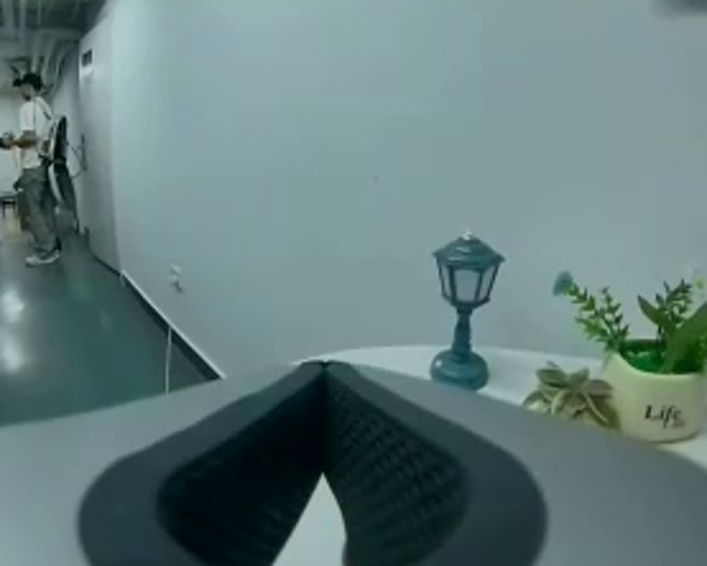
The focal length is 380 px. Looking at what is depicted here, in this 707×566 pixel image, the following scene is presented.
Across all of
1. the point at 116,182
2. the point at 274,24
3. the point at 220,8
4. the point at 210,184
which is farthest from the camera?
the point at 116,182

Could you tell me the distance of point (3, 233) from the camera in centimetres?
330.6

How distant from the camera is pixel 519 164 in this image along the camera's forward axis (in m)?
0.56

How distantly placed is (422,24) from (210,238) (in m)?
1.09

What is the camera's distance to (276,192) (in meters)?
1.03

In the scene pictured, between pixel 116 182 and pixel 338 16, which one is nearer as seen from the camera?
pixel 338 16

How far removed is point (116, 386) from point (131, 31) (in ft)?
6.43

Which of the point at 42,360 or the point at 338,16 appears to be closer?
the point at 338,16

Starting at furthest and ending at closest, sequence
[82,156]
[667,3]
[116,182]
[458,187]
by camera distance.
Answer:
[82,156] → [116,182] → [458,187] → [667,3]

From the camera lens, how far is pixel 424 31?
58.7cm

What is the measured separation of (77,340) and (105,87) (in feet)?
5.93

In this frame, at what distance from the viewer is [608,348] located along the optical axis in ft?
1.35

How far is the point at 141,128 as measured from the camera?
1.81m

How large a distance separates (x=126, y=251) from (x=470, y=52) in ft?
8.68

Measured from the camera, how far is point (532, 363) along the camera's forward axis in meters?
0.54

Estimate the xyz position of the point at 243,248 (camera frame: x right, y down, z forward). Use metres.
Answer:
(-0.356, -0.103, 1.228)

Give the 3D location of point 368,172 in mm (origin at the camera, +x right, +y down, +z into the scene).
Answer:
(34, -227, 774)

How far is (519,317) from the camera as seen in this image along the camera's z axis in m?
0.63

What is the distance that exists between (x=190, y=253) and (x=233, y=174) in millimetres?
562

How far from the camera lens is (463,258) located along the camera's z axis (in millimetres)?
449

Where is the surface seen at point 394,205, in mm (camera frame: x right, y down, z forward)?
(82, -152, 754)

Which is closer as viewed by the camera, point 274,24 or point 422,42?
point 422,42

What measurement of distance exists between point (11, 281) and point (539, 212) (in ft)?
11.51
